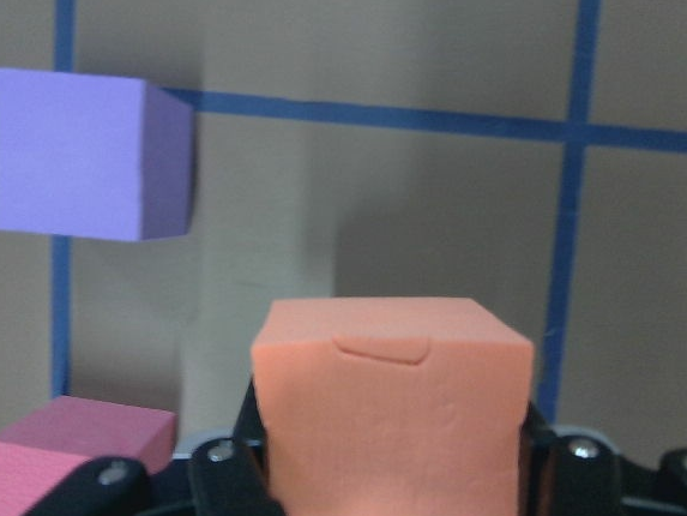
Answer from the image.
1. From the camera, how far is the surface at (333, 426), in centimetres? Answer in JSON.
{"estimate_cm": 12}
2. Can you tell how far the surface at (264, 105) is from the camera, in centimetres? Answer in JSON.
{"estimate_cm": 26}
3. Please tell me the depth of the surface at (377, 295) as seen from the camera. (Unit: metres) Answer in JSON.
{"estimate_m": 0.26}
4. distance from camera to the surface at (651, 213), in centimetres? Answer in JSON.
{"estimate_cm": 26}
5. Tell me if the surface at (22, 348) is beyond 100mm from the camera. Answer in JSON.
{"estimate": true}
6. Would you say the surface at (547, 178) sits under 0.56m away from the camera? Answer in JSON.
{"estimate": true}
